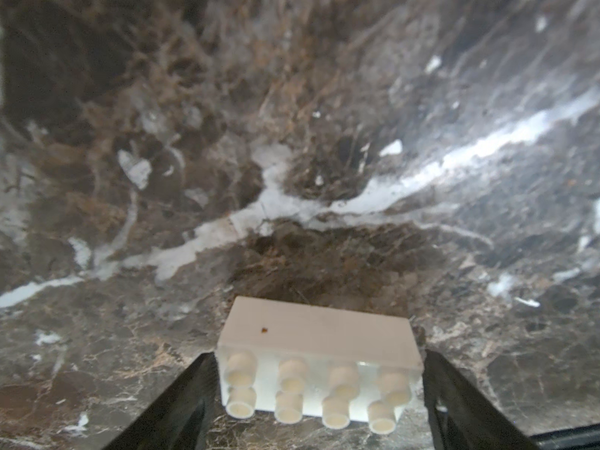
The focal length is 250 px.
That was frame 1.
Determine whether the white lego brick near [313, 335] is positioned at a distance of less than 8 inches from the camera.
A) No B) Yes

B

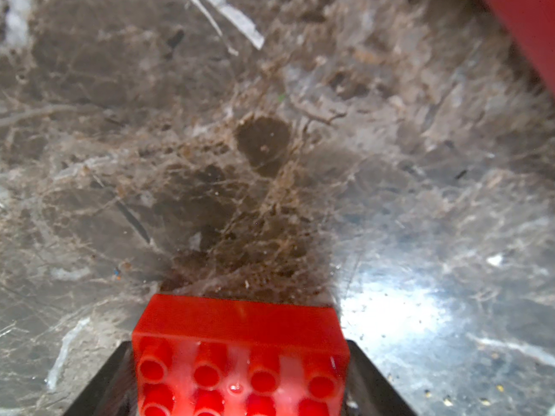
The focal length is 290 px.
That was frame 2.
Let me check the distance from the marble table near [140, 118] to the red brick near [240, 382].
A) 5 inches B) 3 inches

B

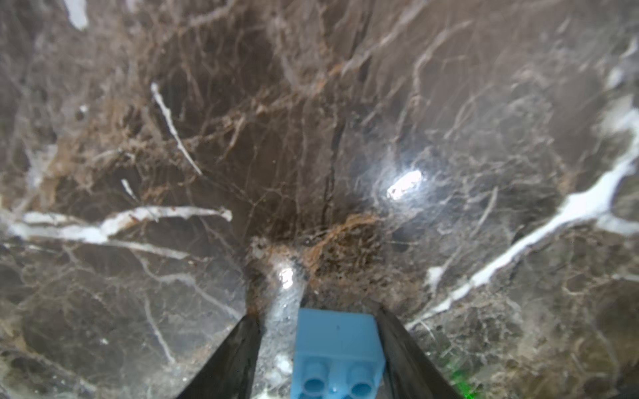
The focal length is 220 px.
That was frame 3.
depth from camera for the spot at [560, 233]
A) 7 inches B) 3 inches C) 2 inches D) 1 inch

B

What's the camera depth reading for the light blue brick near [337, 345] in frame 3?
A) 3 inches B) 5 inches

A

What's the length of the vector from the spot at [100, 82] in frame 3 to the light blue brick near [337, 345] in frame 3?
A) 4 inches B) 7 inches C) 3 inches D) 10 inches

A

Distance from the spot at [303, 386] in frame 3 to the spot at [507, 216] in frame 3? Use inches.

4 inches.

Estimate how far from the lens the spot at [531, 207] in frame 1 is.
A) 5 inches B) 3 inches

B

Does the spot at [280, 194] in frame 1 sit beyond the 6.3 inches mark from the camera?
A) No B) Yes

A

